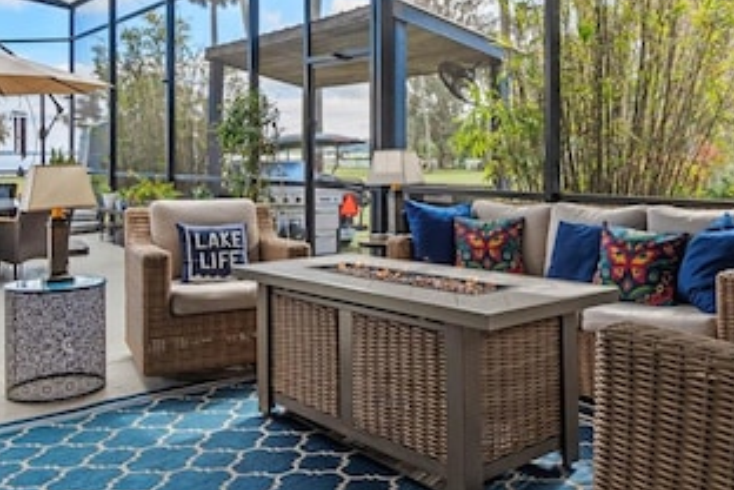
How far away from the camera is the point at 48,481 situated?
9.20ft

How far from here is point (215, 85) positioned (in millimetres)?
7952

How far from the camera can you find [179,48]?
8.57 metres

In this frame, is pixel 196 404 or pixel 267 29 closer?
pixel 196 404

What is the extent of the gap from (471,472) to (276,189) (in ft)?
15.6

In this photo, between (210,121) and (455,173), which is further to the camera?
(210,121)

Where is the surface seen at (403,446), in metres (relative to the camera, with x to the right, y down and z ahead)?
(0.13, 0.70, 2.76)

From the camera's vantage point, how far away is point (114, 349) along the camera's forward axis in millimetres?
4603

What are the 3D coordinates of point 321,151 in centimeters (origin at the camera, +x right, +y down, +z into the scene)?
(-41, -84, 665)

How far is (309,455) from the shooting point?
3.03 m

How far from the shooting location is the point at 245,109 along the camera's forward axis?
6.89m

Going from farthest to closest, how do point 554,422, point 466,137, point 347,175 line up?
point 347,175
point 466,137
point 554,422

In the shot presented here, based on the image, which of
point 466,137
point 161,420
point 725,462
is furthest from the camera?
point 466,137

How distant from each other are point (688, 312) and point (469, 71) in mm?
2782

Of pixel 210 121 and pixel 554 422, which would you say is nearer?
pixel 554 422

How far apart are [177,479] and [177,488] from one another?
8cm

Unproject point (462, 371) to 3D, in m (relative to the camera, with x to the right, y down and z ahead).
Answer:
(0.31, 0.40, 2.49)

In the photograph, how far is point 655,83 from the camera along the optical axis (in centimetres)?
448

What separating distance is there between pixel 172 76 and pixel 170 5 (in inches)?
32.1

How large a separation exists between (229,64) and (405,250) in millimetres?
3961

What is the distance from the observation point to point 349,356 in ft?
9.76

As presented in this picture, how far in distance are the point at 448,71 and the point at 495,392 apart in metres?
3.66

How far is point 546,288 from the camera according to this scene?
2882mm
